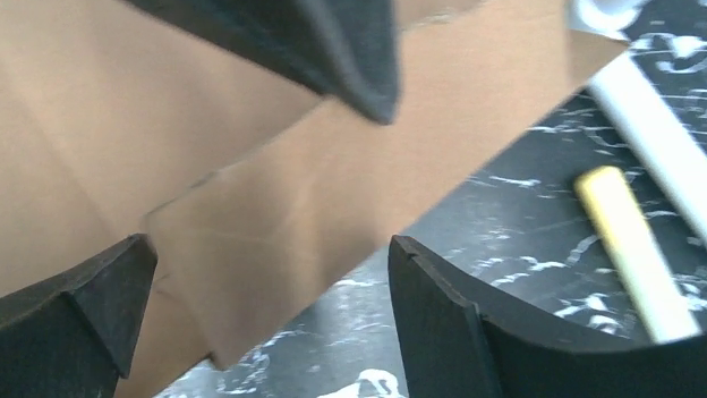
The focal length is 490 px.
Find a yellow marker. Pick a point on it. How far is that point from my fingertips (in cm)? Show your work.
Where the fingertips would meet: at (267, 246), depth ≈ 14.9 cm
Yellow marker: at (632, 252), depth ≈ 27.3 cm
Forward = object depth − fingertip depth = 27.3 − 14.9 = 12.4 cm
Right of the fingertips ≈ 19.9 cm
Down from the fingertips ≈ 1.9 cm
Total distance = √(forward² + right² + down²) = √(12.4² + 19.9² + 1.9²) = 23.5 cm
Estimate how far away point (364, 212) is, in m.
0.15
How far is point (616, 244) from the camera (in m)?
0.28
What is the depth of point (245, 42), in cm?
11.5
